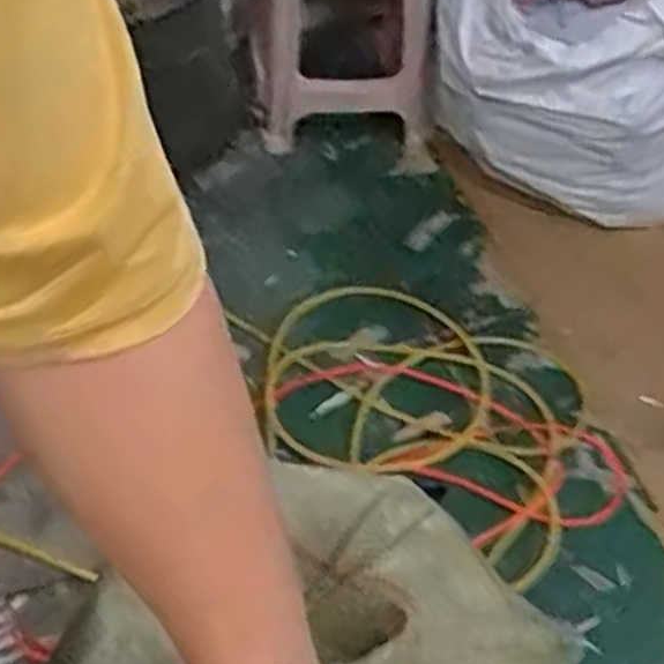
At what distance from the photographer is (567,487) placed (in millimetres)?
1334

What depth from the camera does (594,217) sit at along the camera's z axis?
160.0 cm

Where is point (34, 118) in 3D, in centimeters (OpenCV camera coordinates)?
(-7.6, -5.4, 23.9)

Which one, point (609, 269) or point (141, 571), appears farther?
point (609, 269)

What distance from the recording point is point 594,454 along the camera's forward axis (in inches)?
53.23

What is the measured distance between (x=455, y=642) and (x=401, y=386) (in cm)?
92.4

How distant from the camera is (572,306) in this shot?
192.8cm

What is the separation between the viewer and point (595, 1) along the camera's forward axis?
1.431 metres

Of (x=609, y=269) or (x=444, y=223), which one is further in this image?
(x=609, y=269)

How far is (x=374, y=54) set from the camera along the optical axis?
1610 millimetres

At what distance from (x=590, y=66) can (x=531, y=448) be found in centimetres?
62.6

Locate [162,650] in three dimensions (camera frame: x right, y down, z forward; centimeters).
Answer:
(-10.8, 20.3, 57.2)

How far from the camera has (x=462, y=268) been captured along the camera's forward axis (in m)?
1.638

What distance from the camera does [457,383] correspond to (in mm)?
1424

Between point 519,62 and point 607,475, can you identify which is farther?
point 519,62

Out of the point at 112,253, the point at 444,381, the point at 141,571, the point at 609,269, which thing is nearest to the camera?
the point at 112,253

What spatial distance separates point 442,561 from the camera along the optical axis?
56.3cm

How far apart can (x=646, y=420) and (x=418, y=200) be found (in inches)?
22.68

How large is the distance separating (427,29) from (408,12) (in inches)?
1.78

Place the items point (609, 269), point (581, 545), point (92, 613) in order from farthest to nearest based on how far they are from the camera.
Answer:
1. point (609, 269)
2. point (581, 545)
3. point (92, 613)

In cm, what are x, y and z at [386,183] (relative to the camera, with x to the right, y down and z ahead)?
(10.3, -27.7, 171.7)

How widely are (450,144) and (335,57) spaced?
340 millimetres

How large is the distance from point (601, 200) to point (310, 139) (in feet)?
1.796
